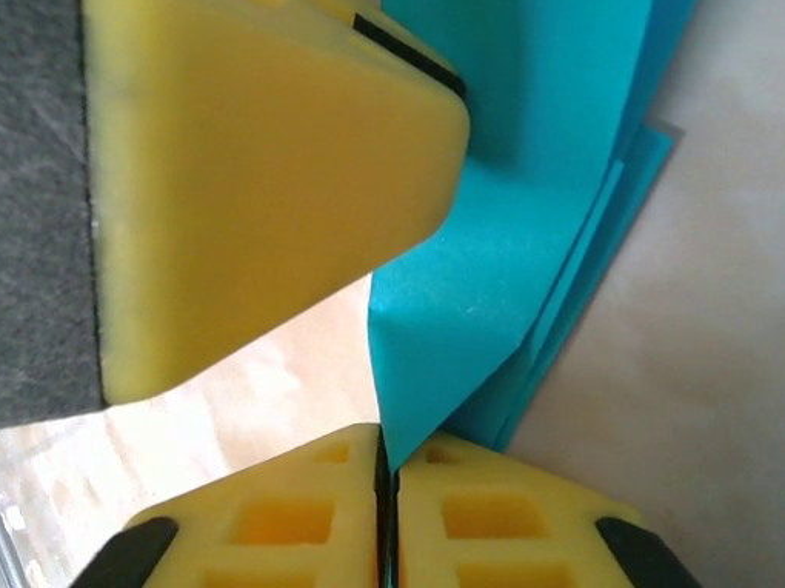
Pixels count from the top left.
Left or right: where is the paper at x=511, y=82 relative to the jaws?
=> right
